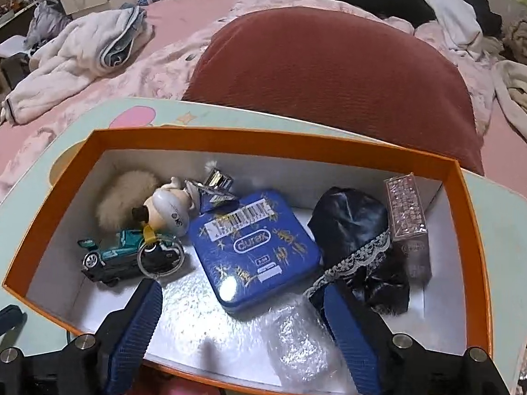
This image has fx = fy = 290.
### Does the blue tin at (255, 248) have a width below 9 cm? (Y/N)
Y

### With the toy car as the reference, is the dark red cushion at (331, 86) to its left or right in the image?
right

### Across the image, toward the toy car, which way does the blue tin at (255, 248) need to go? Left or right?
left

